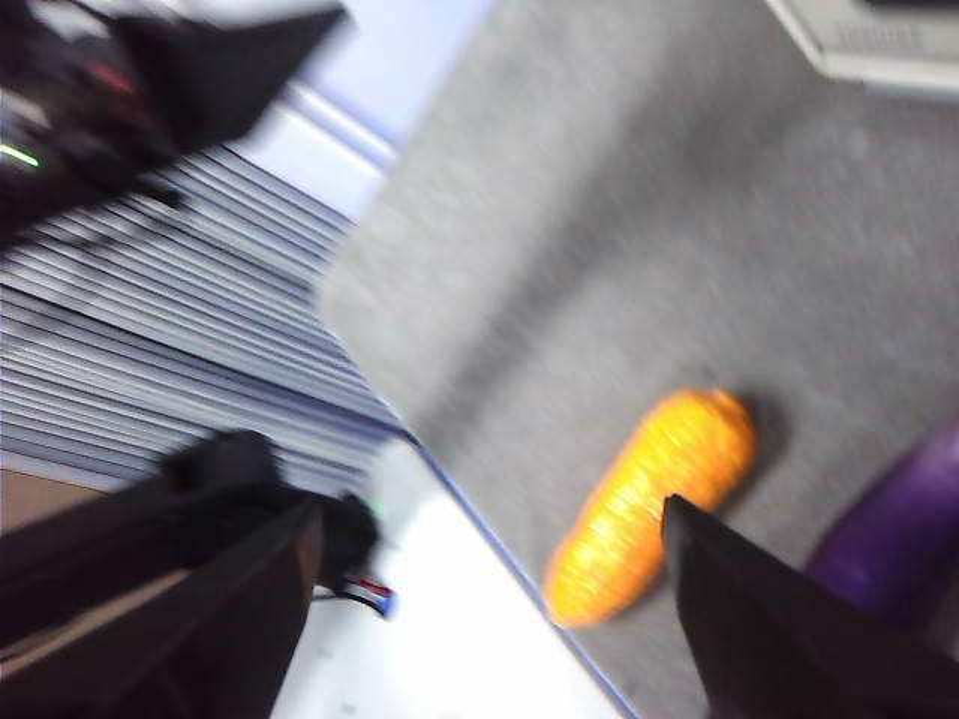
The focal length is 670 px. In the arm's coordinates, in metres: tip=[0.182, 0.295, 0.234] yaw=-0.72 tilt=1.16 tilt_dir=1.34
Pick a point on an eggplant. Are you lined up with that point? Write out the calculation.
Eggplant: pixel (901, 526)
Where the gripper would land if lowered vertically: (916, 660)
Gap right in the picture ≈ 0.013 m, after correcting for the viewing angle (in raw pixels, the point is left of the landing spot)
Gap up in the picture ≈ 0.042 m
Picture right, in the arm's axes = (cos(yaw), sin(yaw)) = (cos(-0.72), sin(-0.72)) = (0.752, -0.659)
Picture up, in the arm's axes = (-sin(yaw), cos(yaw)) = (0.659, 0.752)
Move = gap right * picture right + gap up * picture up = 0.013 * (0.752, -0.659) + 0.042 * (0.659, 0.752) = (0.037, 0.023) m
Goal = tip + move = (0.182, 0.295) + (0.037, 0.023) = (0.219, 0.318) m
Length of the move = sqrt(0.037^2 + 0.023^2) = 0.044 m
Lined up (within 0.02 m)? 0.044 >= 0.02, so no
